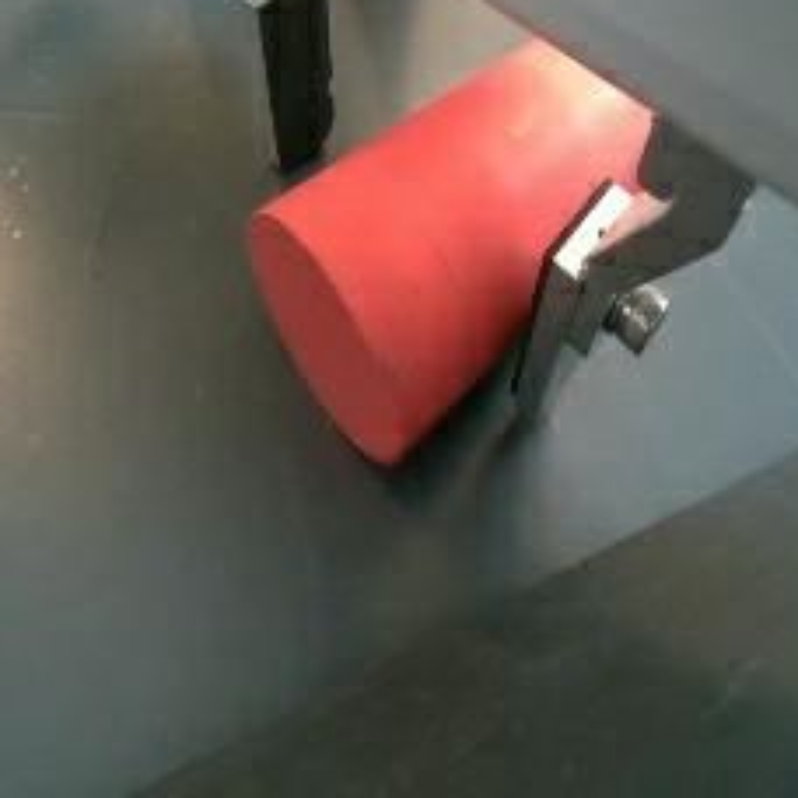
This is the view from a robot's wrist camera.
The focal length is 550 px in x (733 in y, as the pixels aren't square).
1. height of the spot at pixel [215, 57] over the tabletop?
0 cm.
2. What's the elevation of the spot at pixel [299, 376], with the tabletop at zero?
0 cm.
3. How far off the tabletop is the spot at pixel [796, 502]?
2 cm.
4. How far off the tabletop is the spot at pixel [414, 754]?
2 cm.
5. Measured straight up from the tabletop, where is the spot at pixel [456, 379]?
2 cm.
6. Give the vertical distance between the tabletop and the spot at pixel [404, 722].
2 cm.
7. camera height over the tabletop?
11 cm.
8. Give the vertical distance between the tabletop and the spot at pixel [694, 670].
3 cm.
